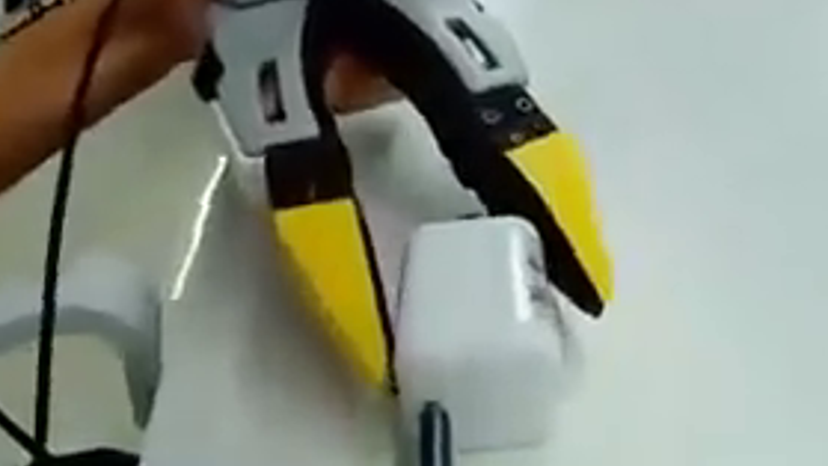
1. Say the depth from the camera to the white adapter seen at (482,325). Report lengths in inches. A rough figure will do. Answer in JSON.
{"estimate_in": 5}
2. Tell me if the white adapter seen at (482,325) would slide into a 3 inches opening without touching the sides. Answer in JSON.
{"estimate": true}
